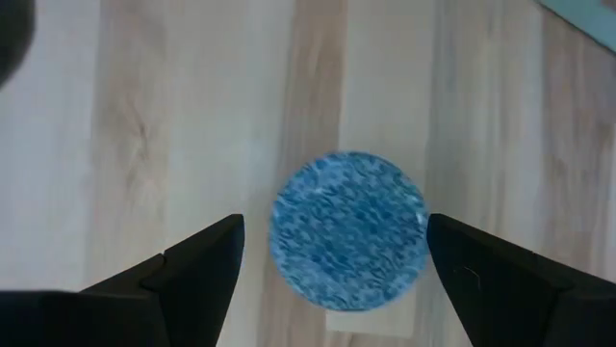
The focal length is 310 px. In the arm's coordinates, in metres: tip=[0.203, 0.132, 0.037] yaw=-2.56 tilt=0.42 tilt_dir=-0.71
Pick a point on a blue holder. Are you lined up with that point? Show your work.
Blue holder: pixel (348, 229)
Going straight down, the gripper lands at: (339, 229)
Offset right in the picture ≈ 0.004 m
Offset up in the picture ≈ 0.000 m
Picture right, in the arm's axes = (cos(yaw), sin(yaw)) = (cos(-2.56), sin(-2.56)) = (-0.836, -0.549)
Picture up, in the arm's axes = (-sin(yaw), cos(yaw)) = (0.549, -0.836)
Move = offset right · picture right + offset up · picture up = 0.004 · (-0.836, -0.549) + 0.000 · (0.549, -0.836) = (-0.003, -0.002) m
Target = tip + move = (0.203, 0.132) + (-0.003, -0.002) = (0.200, 0.130) m
Distance to move = √((-0.003)² + (-0.002)²) = 0.004 m
Lined up (within 0.02 m)? 0.004 < 0.02, so yes
